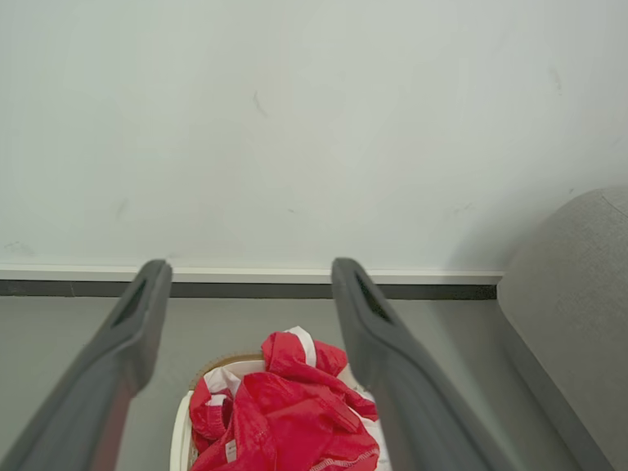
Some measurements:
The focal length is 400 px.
[request] Looking at this photo, what's the depth of the spot at column 218, row 367? Use mm. Number only.
[reply] 461
[request] Looking at this photo, what's the depth of the spot at column 262, row 431? Use mm. Number only.
[reply] 424
[request] Looking at this photo, what's the depth of the spot at column 288, row 234? Use mm. Number only.
[reply] 715
[request] Looking at this photo, what's the depth of the spot at column 565, row 47? Use mm. Number only.
[reply] 619
